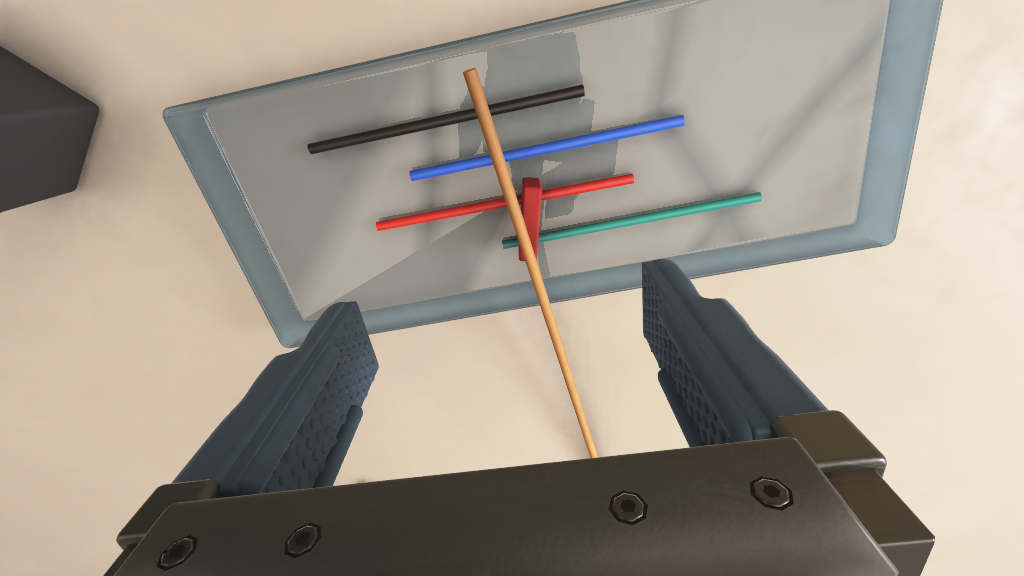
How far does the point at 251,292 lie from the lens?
0.348 metres

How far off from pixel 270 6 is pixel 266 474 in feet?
0.928

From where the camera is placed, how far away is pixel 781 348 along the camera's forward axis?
0.370 meters

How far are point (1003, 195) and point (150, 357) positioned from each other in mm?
666

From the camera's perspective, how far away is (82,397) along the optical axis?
15.60 inches

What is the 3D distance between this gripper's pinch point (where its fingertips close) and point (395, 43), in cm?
20.9

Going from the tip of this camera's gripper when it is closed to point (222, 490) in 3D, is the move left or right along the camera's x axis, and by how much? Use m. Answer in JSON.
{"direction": "left", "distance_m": 0.051}

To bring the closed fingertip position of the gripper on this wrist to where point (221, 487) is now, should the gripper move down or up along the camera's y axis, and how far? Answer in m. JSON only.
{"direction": "down", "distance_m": 0.028}

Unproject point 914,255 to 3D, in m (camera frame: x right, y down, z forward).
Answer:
(0.301, -0.024, 0.332)

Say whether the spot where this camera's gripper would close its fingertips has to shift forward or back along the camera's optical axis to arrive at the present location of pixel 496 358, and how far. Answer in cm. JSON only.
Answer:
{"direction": "forward", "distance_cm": 22.2}

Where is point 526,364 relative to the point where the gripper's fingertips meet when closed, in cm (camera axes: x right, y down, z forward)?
(1.6, 5.5, 22.5)

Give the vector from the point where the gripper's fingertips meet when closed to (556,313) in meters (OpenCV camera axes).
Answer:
(0.039, 0.010, 0.202)

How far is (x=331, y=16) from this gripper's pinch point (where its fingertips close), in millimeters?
229

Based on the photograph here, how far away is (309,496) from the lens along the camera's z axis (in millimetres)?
66

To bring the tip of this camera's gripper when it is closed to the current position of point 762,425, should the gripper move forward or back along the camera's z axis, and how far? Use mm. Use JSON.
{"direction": "back", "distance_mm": 75}

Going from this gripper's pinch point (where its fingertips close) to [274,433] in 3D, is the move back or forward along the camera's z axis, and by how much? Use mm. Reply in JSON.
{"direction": "back", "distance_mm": 57}

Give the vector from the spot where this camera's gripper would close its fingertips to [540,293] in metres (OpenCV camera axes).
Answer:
(0.022, -0.006, 0.144)

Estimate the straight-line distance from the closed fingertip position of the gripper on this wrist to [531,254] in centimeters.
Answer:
13.1

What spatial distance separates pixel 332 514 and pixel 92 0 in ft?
1.177

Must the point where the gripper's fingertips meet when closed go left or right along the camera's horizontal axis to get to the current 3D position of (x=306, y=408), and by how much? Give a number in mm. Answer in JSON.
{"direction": "left", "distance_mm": 46}
